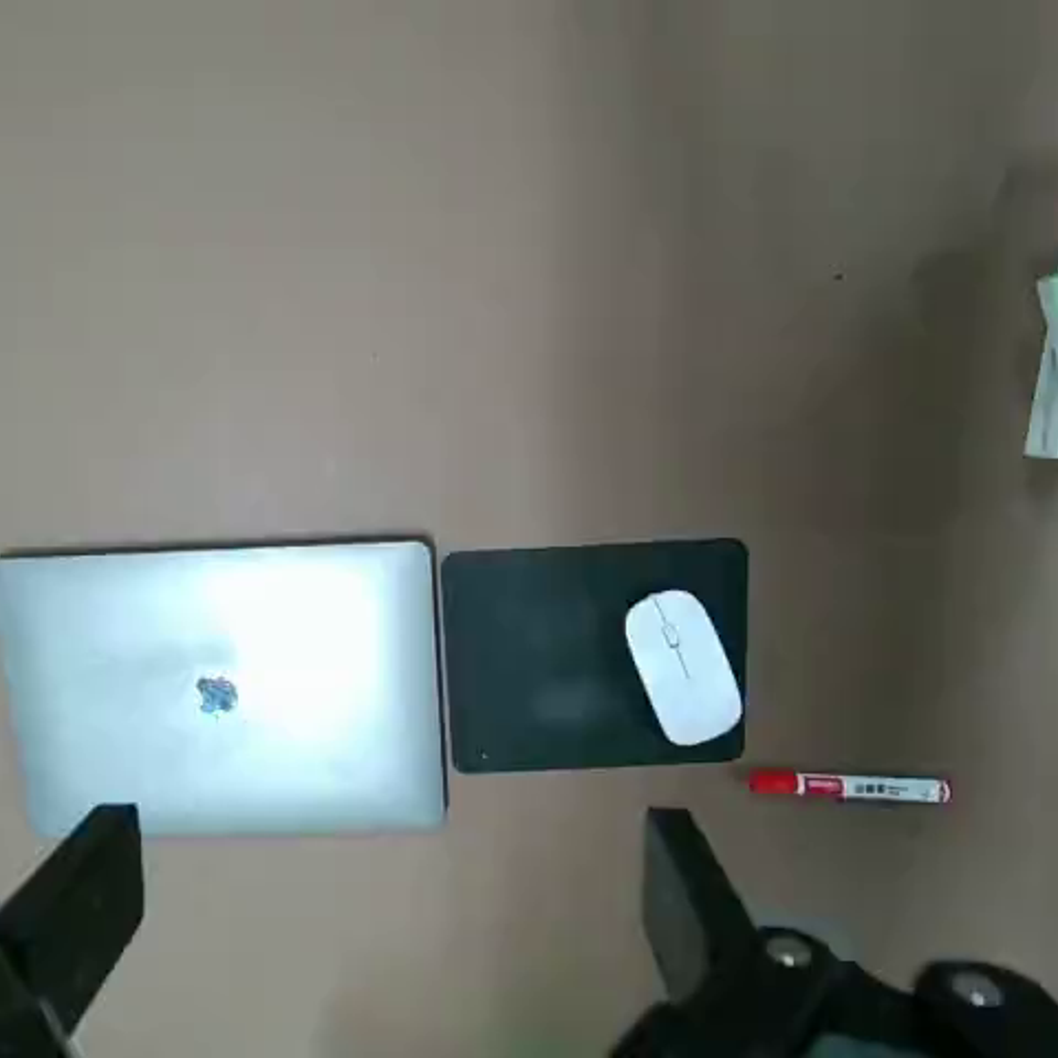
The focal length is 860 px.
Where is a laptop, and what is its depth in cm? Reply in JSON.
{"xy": [228, 688], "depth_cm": 59.8}
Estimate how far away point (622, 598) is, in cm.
58.6
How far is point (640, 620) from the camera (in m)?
0.57
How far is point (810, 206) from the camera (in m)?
0.54
